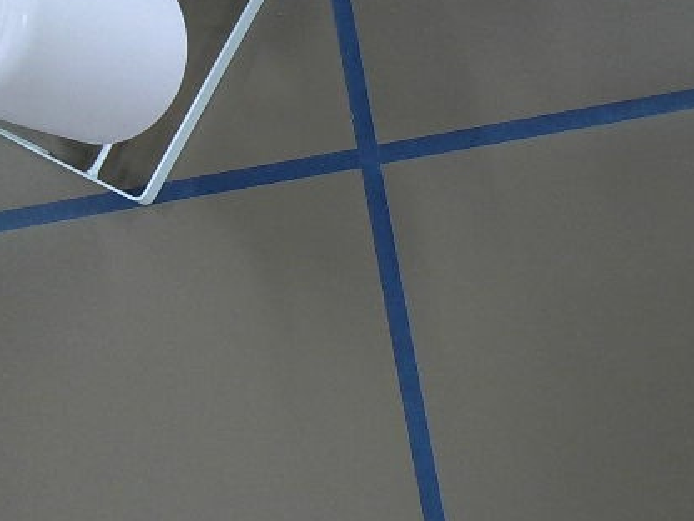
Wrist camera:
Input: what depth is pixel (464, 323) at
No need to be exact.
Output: Roughly 38 centimeters from the viewpoint.
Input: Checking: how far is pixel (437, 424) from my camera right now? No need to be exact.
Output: I'd estimate 37 centimeters.
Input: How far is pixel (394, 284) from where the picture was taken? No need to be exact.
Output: Estimated at 38 centimeters.
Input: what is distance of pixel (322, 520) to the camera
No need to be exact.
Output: 37 centimeters.
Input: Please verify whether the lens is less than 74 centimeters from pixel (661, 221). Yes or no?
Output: Yes
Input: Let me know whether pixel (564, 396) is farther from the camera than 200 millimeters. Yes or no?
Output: Yes
